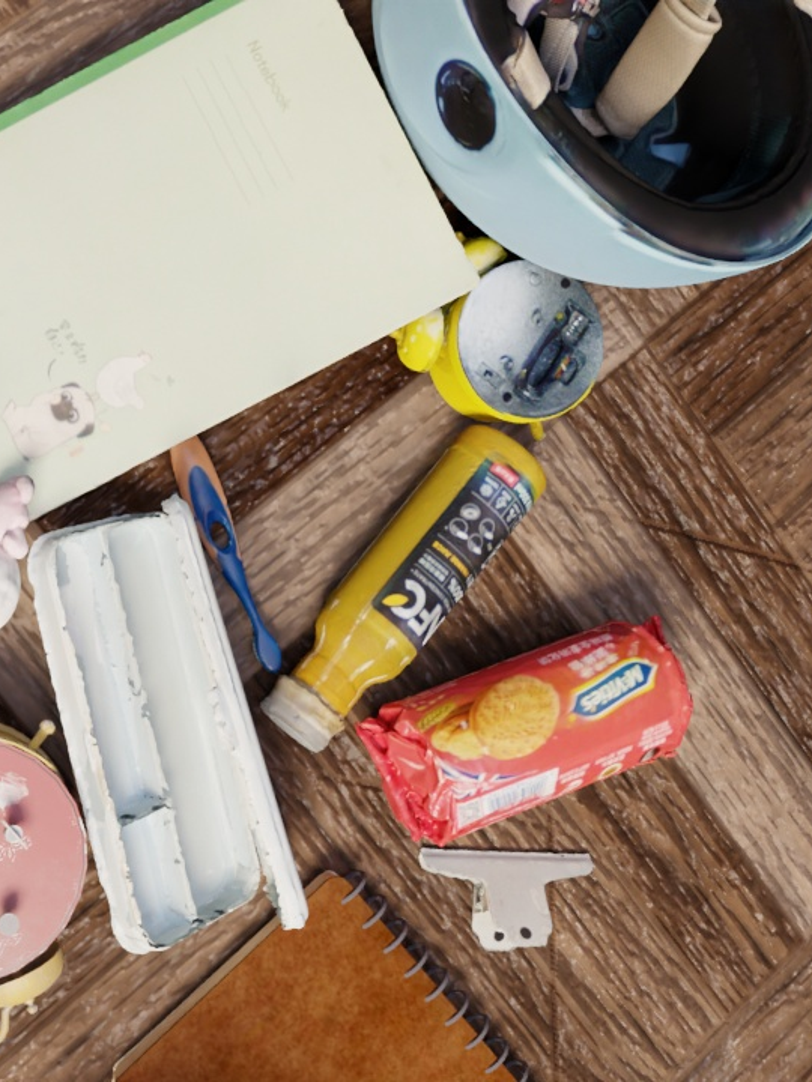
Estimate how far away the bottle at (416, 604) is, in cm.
70.8
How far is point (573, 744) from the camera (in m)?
0.676
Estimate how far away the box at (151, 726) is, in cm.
64.7
